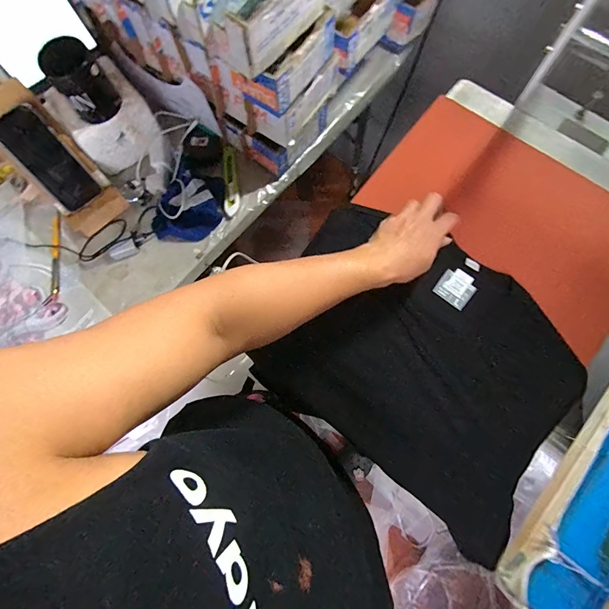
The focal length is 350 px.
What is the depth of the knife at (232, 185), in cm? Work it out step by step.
Opposite edges: (231, 145), (232, 218)
Physical size across the line of sight: about 14.5 cm
Apparent size = sqrt((232 - 231)^2 + (218 - 145)^2) = 73 px
Distance = focal length * physical size / apparent size = 350 * 14.5 / 73 = 69.5 cm
